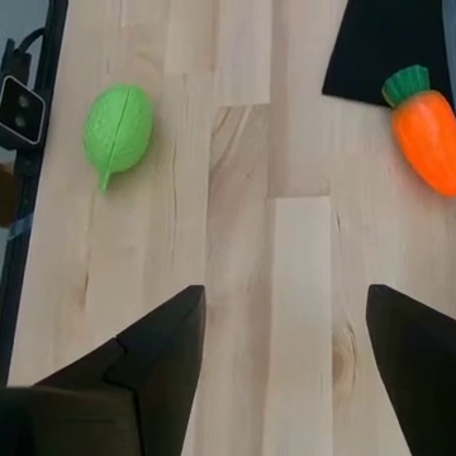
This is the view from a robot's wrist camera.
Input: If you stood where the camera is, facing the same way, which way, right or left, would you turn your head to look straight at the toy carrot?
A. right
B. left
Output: A. right
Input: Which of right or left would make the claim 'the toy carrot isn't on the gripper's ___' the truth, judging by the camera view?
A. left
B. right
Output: A. left
